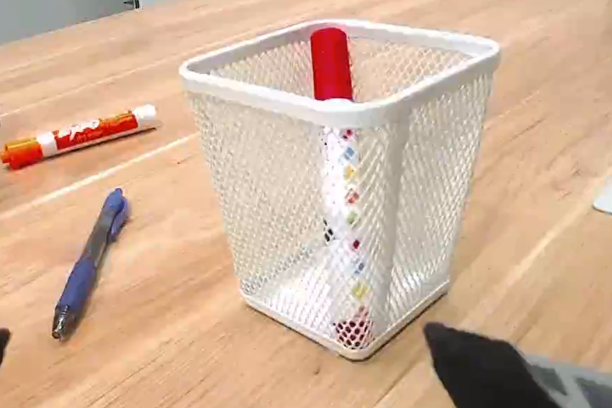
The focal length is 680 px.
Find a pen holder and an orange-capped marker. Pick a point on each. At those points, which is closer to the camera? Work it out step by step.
Pen holder: at (344, 197), depth ≈ 22.6 cm
Orange-capped marker: at (50, 143), depth ≈ 49.2 cm
Depths: 22.6 < 49.2
Closer: pen holder
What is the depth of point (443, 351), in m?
0.11
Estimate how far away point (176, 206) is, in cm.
40.6
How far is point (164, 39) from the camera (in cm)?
82.2
